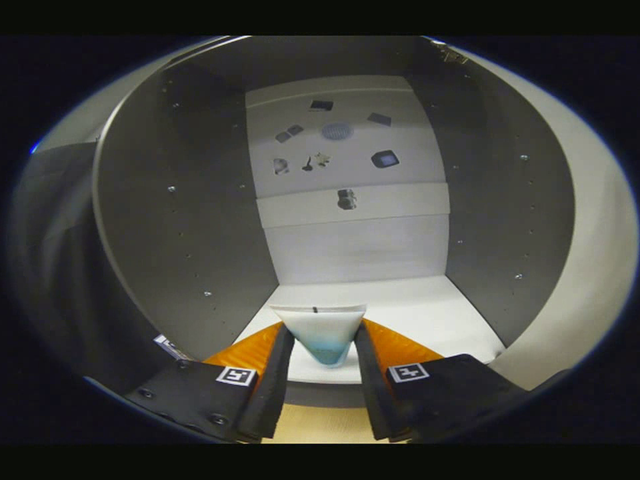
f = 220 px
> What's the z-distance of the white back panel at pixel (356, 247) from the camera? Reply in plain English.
Relative to the camera, the white back panel at pixel (356, 247) sits at a depth of 39.5 cm.
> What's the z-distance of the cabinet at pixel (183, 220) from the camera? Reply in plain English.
Relative to the camera, the cabinet at pixel (183, 220) sits at a depth of 22.3 cm.
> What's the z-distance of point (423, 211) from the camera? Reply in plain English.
Relative to the camera, point (423, 211) sits at a depth of 35.4 cm.
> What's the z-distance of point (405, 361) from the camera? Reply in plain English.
Relative to the camera, point (405, 361) sits at a depth of 8.5 cm.
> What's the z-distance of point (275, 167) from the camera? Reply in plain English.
Relative to the camera, point (275, 167) sits at a depth of 38.4 cm.
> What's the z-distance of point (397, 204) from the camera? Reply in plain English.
Relative to the camera, point (397, 204) sits at a depth of 36.0 cm.
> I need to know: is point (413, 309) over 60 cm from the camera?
no
